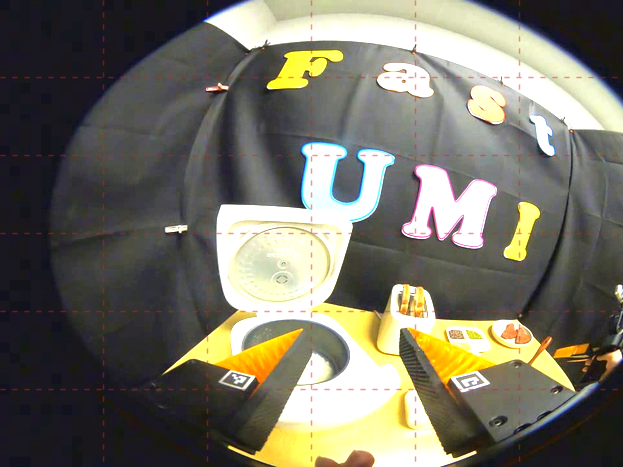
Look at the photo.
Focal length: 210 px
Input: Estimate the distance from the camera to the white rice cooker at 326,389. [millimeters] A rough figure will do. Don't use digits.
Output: Two hundred twenty-nine millimetres
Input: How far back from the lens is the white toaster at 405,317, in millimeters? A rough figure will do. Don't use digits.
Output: Four hundred twenty-eight millimetres
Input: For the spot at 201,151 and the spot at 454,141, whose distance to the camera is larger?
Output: The spot at 201,151
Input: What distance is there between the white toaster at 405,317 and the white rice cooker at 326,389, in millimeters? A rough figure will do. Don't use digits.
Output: Two hundred ninety-two millimetres
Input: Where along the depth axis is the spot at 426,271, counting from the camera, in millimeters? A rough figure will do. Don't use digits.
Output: Six hundred ninety-eight millimetres
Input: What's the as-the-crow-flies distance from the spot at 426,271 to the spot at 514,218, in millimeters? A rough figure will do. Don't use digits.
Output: Four hundred eighty-nine millimetres
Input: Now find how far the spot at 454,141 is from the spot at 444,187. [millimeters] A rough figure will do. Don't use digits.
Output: Two hundred twenty-seven millimetres
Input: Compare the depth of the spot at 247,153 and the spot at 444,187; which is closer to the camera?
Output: The spot at 444,187
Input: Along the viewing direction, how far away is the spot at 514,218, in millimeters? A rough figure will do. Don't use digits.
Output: Five hundred fifty-seven millimetres
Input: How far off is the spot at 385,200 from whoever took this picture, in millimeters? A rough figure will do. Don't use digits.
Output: Six hundred eighty-four millimetres
